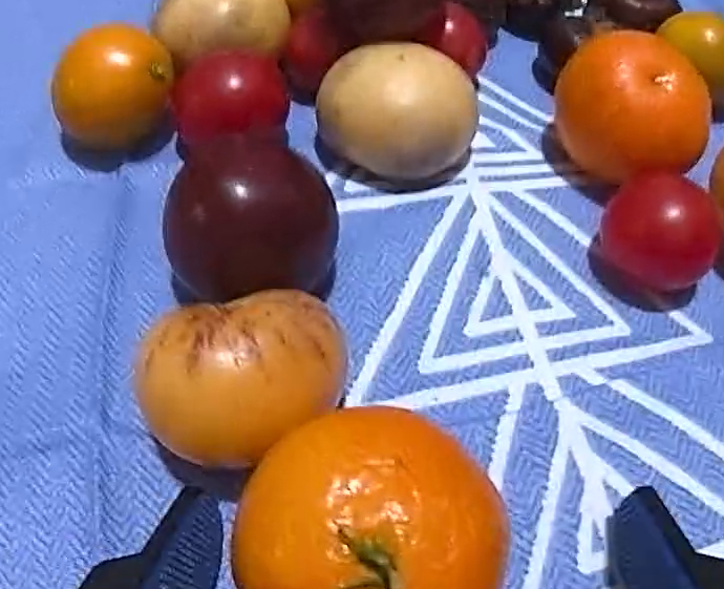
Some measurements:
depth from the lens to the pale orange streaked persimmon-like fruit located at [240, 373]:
11 centimetres
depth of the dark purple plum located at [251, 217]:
13 centimetres
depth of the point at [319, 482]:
9 centimetres
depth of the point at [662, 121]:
16 centimetres
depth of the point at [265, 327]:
11 centimetres
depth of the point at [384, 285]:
16 centimetres
